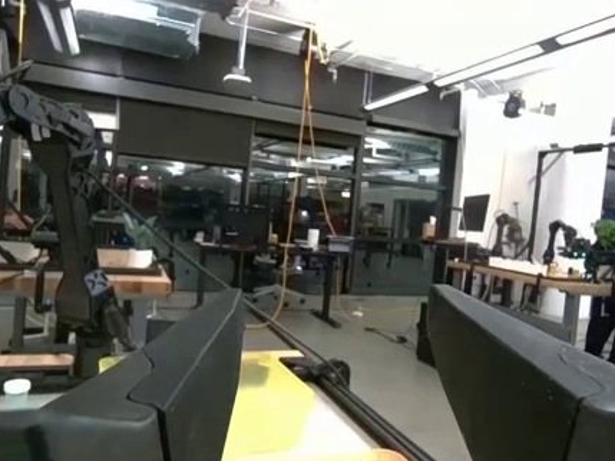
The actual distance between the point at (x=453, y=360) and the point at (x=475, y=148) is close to 563 cm.
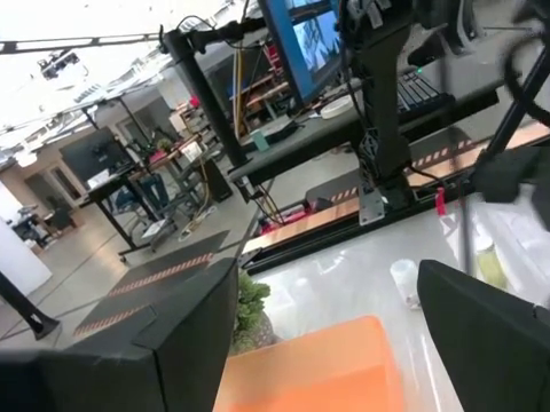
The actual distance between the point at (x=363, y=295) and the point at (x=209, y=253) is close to 300 cm.
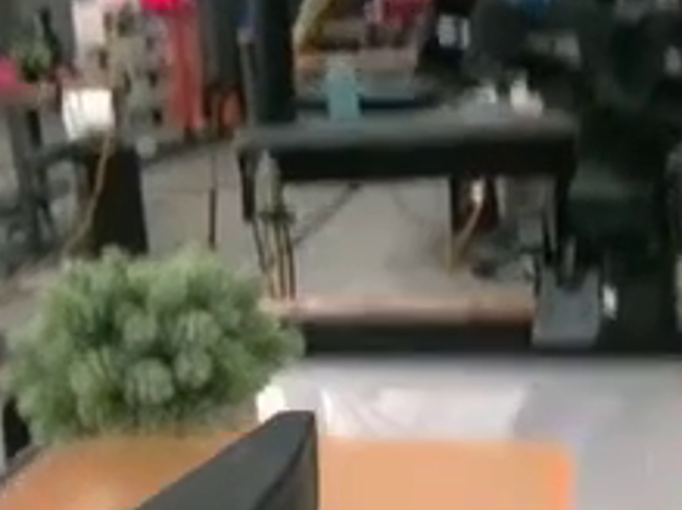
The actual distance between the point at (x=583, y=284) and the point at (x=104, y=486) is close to 41 cm.
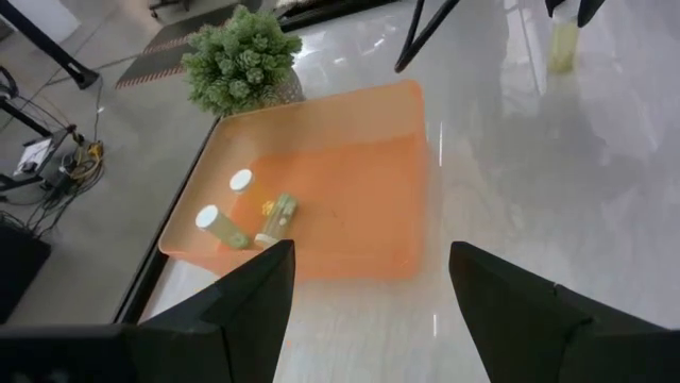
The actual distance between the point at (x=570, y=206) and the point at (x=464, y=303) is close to 23 cm.
